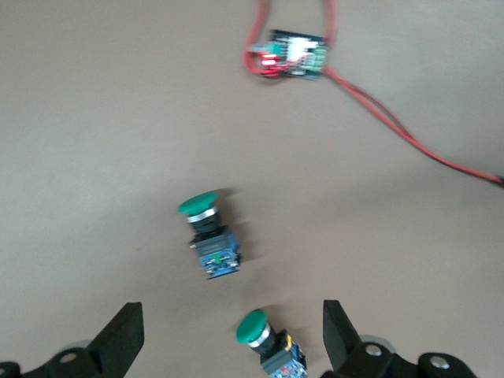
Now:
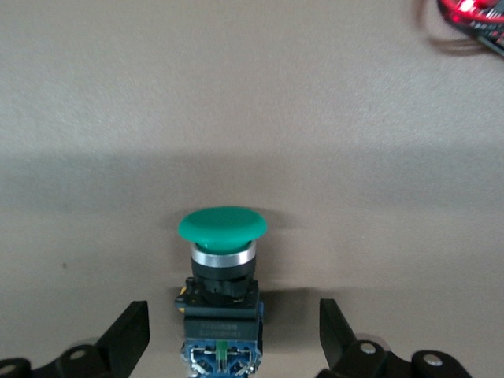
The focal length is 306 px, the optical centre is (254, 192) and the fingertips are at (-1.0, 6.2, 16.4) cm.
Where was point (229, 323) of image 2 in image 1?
[214, 244]
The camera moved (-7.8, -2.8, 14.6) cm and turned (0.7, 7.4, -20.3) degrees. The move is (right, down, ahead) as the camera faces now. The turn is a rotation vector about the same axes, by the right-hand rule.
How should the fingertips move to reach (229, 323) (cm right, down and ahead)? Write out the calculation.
In image 1: (214, 244)
Lens distortion: small
Without the rotation = (214, 244) rotated by (-0.7, -7.4, 20.3) degrees = (157, 225)
Parallax in y = 225 - 323 = -98 px
Pixels from centre = 225 - 192 = 33 px
Depth = (focal length × move down - pixels from centre × move ahead) / parallax = (306 × (-2.8) - 33 × 14.6) / (-98) = (-856.8 - 481.8) / (-98) = -1338.6 / (-98) = 13.7 cm
Right of the camera = (x - centre x) × depth / focal length = (229 - 254) × 13.7 / 306 = -1.1 cm
Down from the camera = (y - centre y) × depth / focal length = (323 - 192) × 13.7 / 306 = 5.9 cm
From the fingertips = (right, down, depth) - fingertips = (-1.1, 5.9, 13.7) - (-1.0, 6.2, 16.4) = (-0.1, -0.3, -2.7) cm
Is that point where the fingertips would close? maybe
